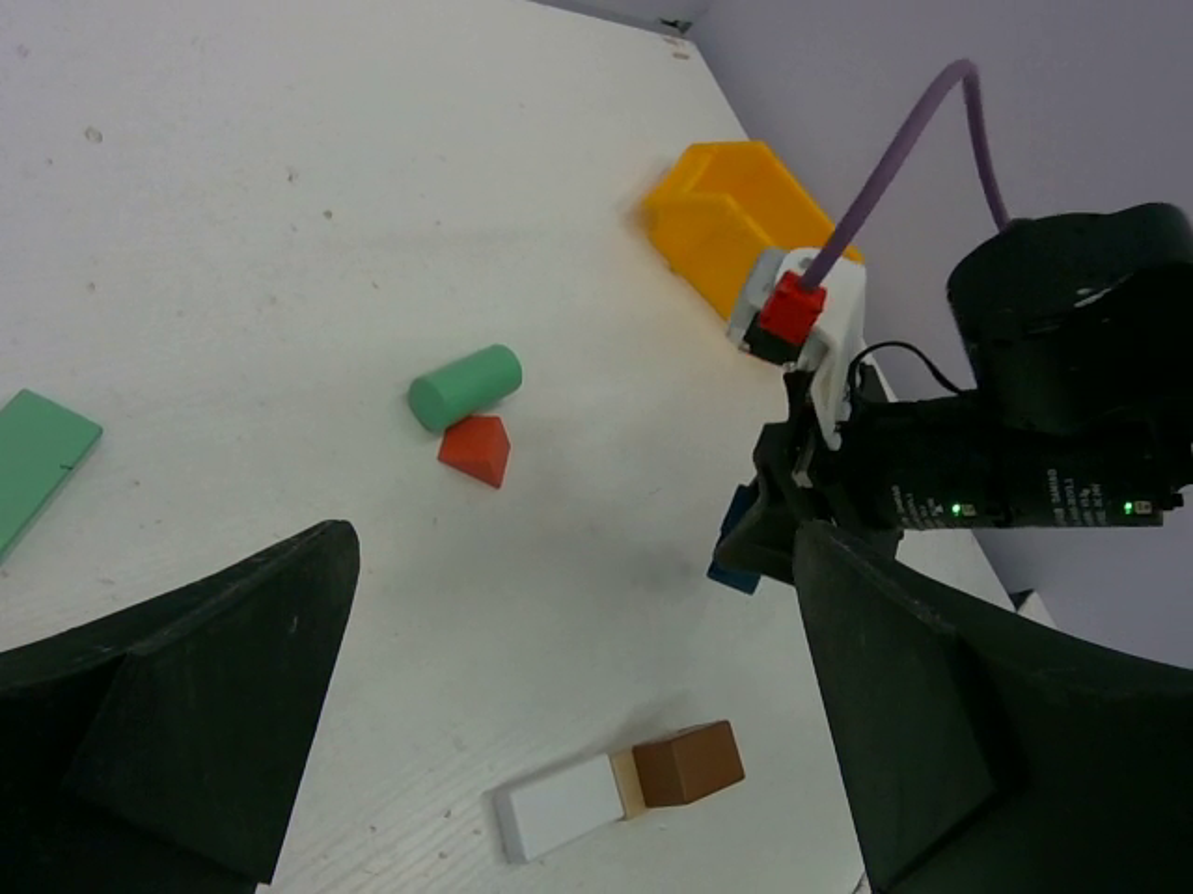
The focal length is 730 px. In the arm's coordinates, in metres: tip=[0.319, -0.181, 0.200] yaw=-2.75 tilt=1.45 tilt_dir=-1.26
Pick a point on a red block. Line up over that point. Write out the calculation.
Red block: pixel (474, 447)
Spot straight below the gripper: (285, 747)
Gap right in the picture ≈ 0.057 m
Gap up in the picture ≈ 0.155 m
Picture right, in the arm's axes = (cos(yaw), sin(yaw)) = (cos(-2.75), sin(-2.75)) = (-0.924, -0.382)
Picture up, in the arm's axes = (-sin(yaw), cos(yaw)) = (0.382, -0.924)
Move = gap right · picture right + gap up · picture up = 0.057 · (-0.924, -0.382) + 0.155 · (0.382, -0.924) = (0.007, -0.165) m
Target = tip + move = (0.319, -0.181) + (0.007, -0.165) = (0.326, -0.346) m
Distance to move = √(0.007² + (-0.165)²) = 0.165 m
Lined up already (within 0.02 m)? 0.165 ≥ 0.02, so no
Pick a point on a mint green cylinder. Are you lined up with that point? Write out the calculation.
Mint green cylinder: pixel (466, 386)
Spot straight below the gripper: (285, 747)
Gap right in the picture ≈ 0.042 m
Gap up in the picture ≈ 0.177 m
Picture right, in the arm's axes = (cos(yaw), sin(yaw)) = (cos(-2.75), sin(-2.75)) = (-0.924, -0.382)
Picture up, in the arm's axes = (-sin(yaw), cos(yaw)) = (0.382, -0.924)
Move = gap right · picture right + gap up · picture up = 0.042 · (-0.924, -0.382) + 0.177 · (0.382, -0.924) = (0.029, -0.180) m
Target = tip + move = (0.319, -0.181) + (0.029, -0.180) = (0.348, -0.361) m
Distance to move = √(0.029² + (-0.180)²) = 0.182 m
Lined up (within 0.02 m)? 0.182 ≥ 0.02, so no
